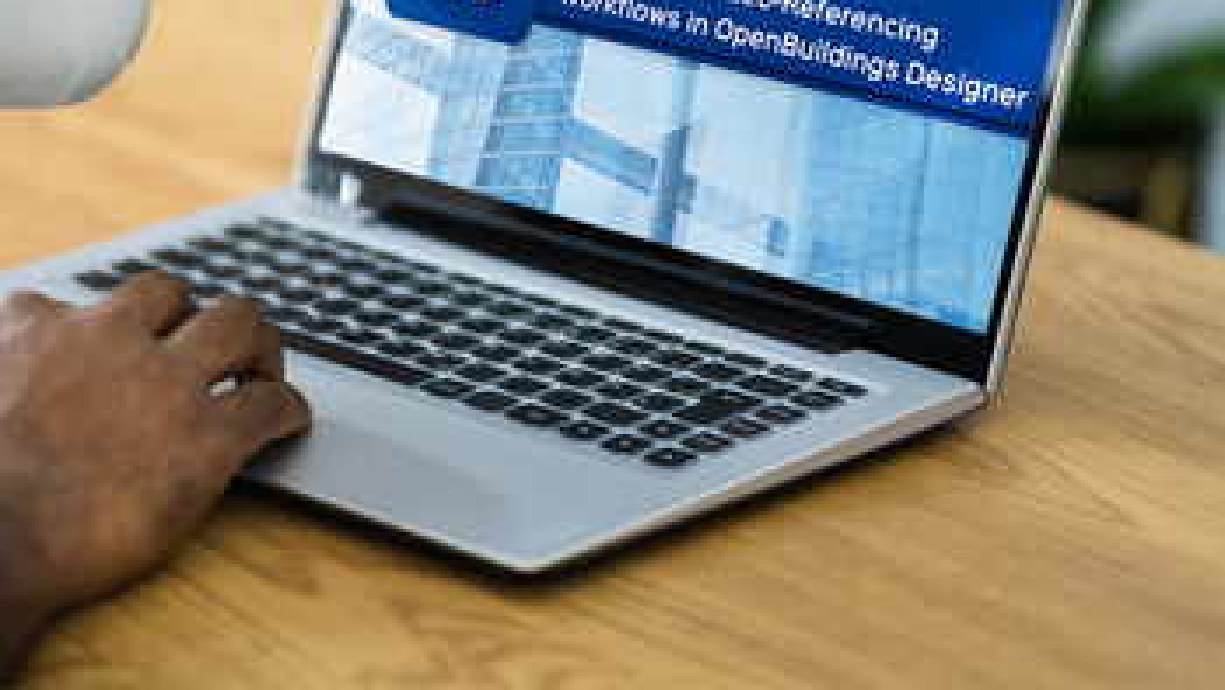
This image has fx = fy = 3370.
Prompt: How far is the screen bezel @ 701,267 from where the picture was taken?
[1] 1.24 meters
[2] 1.88 meters
Response: 1

Prompt: Depth estimate for the point at 551,513, please.
[1] 0.24 meters
[2] 0.51 meters
[3] 0.11 meters
[4] 1.08 meters
Response: 4

Prompt: How far from the camera would you say the laptop @ 656,99 is?
[1] 1.25 meters
[2] 2.67 meters
[3] 1.83 meters
Response: 1

Prompt: Estimate the camera's range to the laptop keyboard @ 498,348.
[1] 1.21 meters
[2] 0.78 meters
Response: 1

Prompt: depth from camera for the point at 701,352
[1] 1.98 meters
[2] 0.44 meters
[3] 0.73 meters
[4] 1.20 meters
Response: 4

Prompt: Camera distance of the point at 953,190?
[1] 1.19 meters
[2] 2.10 meters
Response: 1

Prompt: What depth would a depth sensor at the camera report for the point at 761,330?
[1] 5.47 meters
[2] 1.22 meters
[3] 2.58 meters
Response: 2

